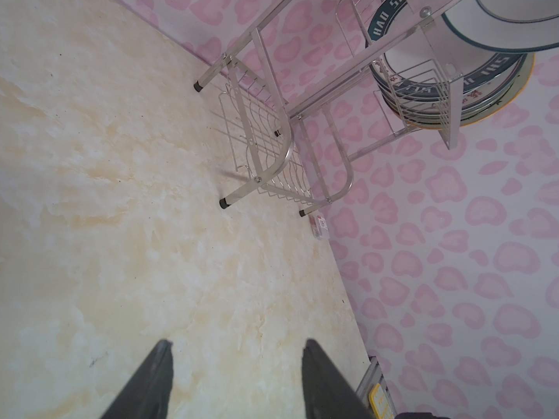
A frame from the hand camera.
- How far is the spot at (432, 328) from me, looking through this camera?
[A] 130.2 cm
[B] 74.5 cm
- [B]
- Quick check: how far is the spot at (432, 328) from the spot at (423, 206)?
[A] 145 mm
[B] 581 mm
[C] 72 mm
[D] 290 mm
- [D]
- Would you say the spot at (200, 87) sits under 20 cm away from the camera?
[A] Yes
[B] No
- [B]
